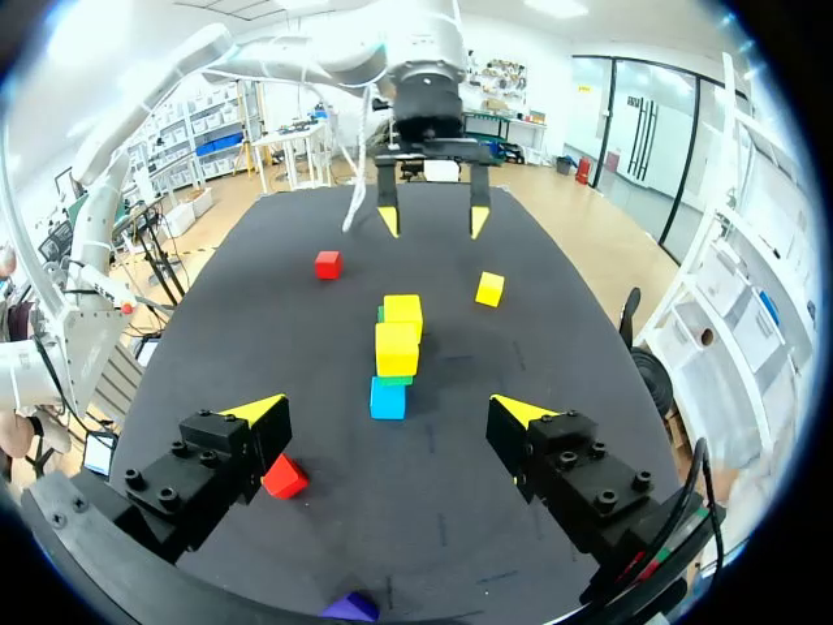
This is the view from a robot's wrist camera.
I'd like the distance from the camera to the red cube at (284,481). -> 167mm
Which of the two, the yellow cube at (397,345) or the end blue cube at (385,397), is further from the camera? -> the end blue cube
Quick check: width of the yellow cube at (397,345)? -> 30mm
